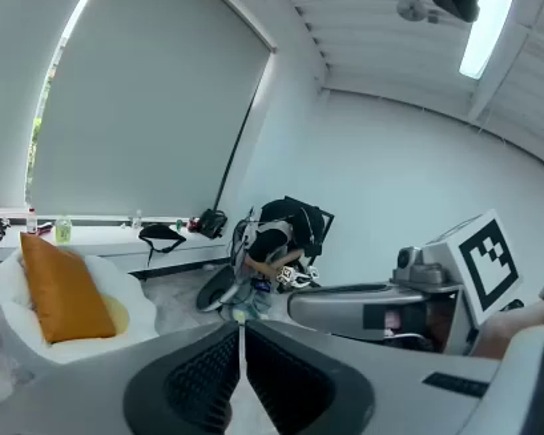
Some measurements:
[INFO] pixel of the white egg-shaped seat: (x=136, y=313)
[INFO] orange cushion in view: yes
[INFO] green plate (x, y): can't see any green plate
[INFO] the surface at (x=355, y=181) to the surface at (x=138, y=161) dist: 2.35 meters
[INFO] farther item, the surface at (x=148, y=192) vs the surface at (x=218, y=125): the surface at (x=218, y=125)
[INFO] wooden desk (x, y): can't see any wooden desk
